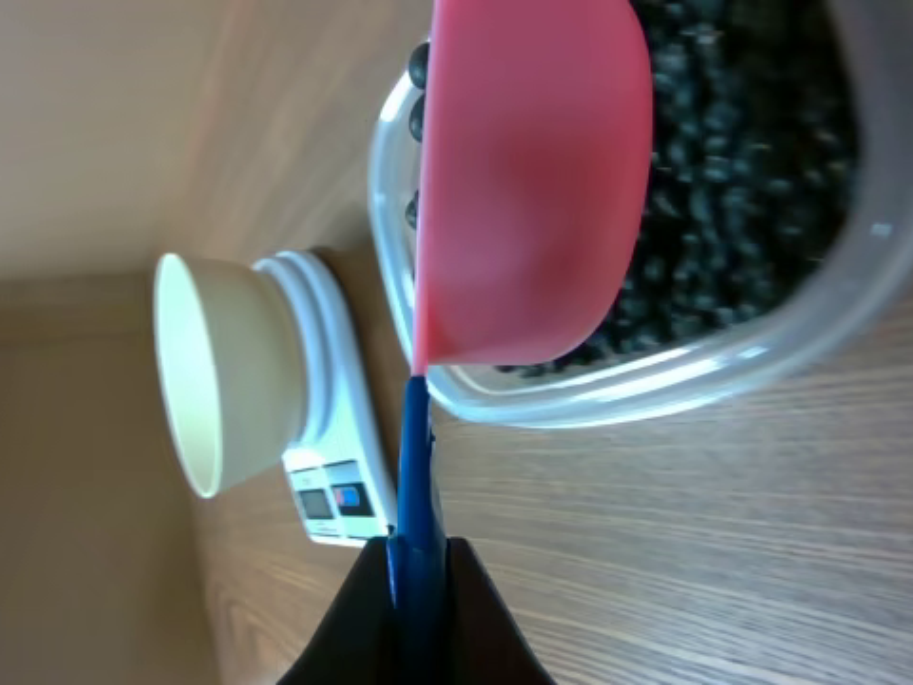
jaw alignment to the bowl @ (894, 35) - right 76 mm, then up 75 mm
hand move to the blue handle - left 0 mm, then up 16 mm, then back 11 mm
the bowl @ (894, 35) approach depth from the jaw tips - 39 mm
